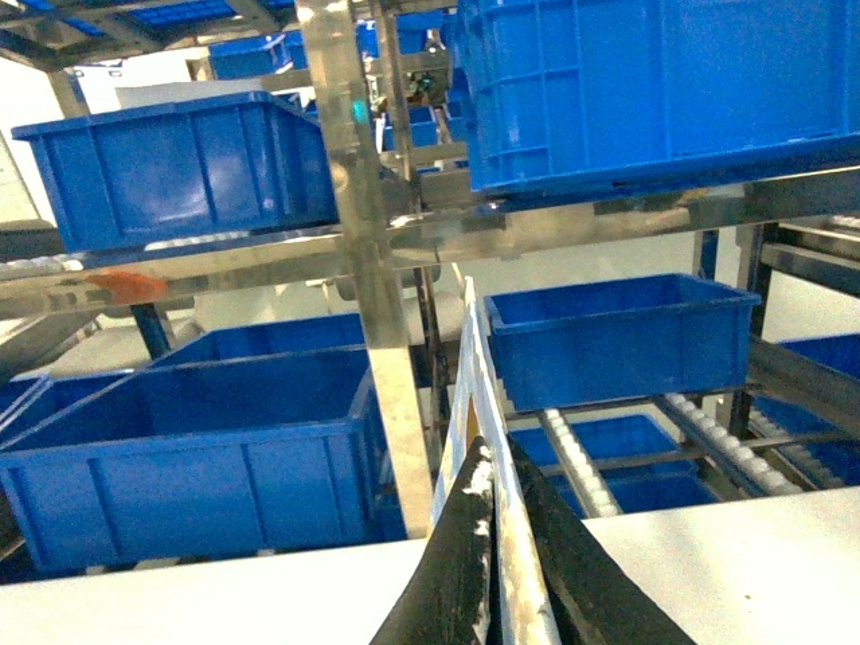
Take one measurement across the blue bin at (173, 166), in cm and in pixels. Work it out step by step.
Real size ≈ 16.6 cm
Opposite edges: (165, 104), (183, 235)
Size in the image = sqrt((183 - 165)^2 + (235 - 104)^2) = 132 px
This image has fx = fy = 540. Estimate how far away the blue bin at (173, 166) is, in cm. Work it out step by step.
Distance from the camera = focal length * real size / size in the image = 540 * 16.6 / 132 = 67.9 cm
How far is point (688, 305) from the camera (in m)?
0.94
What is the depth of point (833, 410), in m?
0.87
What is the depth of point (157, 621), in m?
0.55
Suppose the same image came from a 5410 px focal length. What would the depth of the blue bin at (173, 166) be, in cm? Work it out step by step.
Distance from the camera = focal length * real size / size in the image = 5410 * 16.6 / 132 = 680.3 cm
